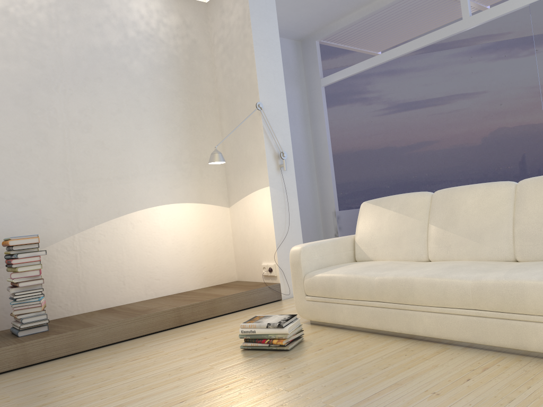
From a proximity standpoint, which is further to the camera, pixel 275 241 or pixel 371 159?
pixel 371 159

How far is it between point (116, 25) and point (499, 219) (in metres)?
3.69

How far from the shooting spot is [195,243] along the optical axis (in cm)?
473

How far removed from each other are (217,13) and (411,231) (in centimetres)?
316

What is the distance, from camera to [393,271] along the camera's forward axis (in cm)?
290

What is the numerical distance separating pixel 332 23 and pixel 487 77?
481 cm

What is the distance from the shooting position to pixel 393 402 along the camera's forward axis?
1883 millimetres

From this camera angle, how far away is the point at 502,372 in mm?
2068

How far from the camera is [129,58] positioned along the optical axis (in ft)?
14.6

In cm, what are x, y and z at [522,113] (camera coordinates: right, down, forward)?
(533, -192, 998)

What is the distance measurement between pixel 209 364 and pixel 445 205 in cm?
184

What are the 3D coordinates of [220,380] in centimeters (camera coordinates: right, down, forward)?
(-26, 90, 237)

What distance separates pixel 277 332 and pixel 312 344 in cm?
24

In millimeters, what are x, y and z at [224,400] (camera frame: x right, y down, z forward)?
(-210, 882, 2106)

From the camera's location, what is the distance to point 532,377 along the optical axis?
1.97m

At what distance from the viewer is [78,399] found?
234 centimetres

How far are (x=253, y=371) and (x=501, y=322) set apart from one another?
1263mm

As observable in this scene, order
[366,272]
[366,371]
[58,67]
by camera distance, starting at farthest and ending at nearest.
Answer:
[58,67], [366,272], [366,371]

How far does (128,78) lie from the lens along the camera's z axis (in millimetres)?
4432

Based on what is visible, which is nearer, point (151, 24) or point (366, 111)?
point (151, 24)

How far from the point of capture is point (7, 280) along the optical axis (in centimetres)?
345

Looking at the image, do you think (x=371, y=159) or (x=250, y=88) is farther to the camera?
(x=371, y=159)

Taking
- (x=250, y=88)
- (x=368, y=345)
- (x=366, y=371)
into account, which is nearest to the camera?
(x=366, y=371)
